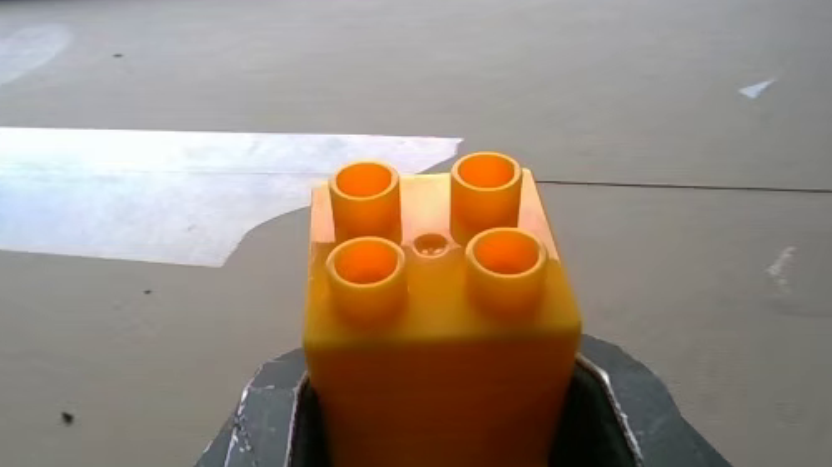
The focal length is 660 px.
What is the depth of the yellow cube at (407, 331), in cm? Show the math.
True size ≈ 3.1 cm
Edges: (305, 339), (579, 320)
Size in the image = √((579 - 305)² + (339 - 320)²) = 275 px
Depth = focal length × true size / size in the image = 660 × 3.1 / 275 = 7.4 cm
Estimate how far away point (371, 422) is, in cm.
8.4
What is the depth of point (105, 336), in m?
0.141
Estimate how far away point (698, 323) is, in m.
0.125
